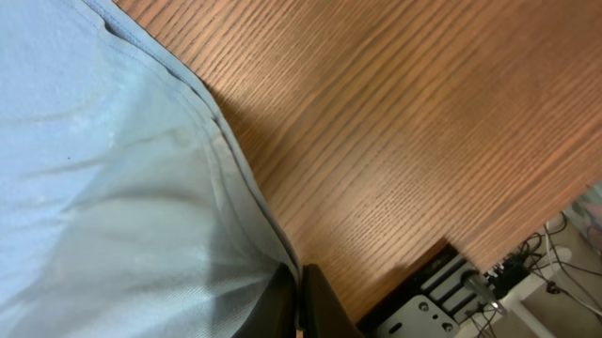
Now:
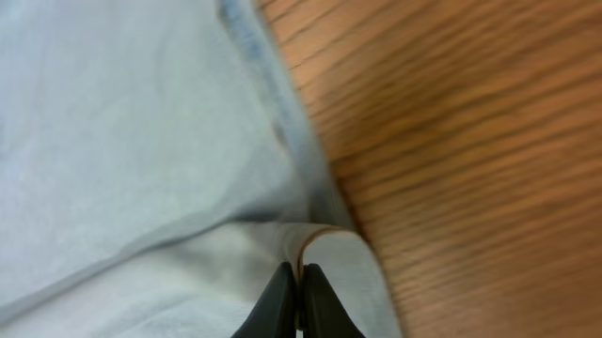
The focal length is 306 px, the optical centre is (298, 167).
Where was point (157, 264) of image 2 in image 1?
[35, 127]
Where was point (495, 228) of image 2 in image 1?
[226, 14]
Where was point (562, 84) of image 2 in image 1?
out of view
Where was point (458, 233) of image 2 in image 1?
[207, 26]
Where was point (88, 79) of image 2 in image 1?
out of view
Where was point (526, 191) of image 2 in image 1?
out of view
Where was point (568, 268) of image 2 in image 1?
[279, 24]
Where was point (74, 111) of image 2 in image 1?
out of view
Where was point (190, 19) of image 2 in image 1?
out of view
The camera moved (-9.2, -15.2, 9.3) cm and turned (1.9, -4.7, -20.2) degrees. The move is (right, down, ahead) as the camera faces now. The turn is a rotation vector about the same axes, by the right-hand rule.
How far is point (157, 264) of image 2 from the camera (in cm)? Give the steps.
In image 1: (35, 127)
Lens distortion: small
Corrected for the turn = (35, 127) rotated by (-1.9, 4.7, 20.2) degrees = (103, 61)
Disparity in y = 61 - 264 = -203 px
Pixels from centre = 61 - 167 = -106 px
Depth = (focal length * move down - pixels from centre * move ahead) / disparity = (306 * (-15.2) - (-106) * 9.3) / (-203) = (-4651.2 - (-985.8)) / (-203) = -3665.4 / (-203) = 18.1 cm
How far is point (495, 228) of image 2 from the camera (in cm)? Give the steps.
In image 1: (226, 14)
Lens distortion: small
Corrected for the turn = (226, 14) rotated by (-1.9, 4.7, 20.2) degrees = (306, 17)
Disparity in y = 17 - 228 = -211 px
Pixels from centre = 17 - 167 = -150 px
Depth = (focal length * move down - pixels from centre * move ahead) / disparity = (306 * (-15.2) - (-150) * 9.3) / (-211) = (-4651.2 - (-1395)) / (-211) = -3256.2 / (-211) = 15.4 cm
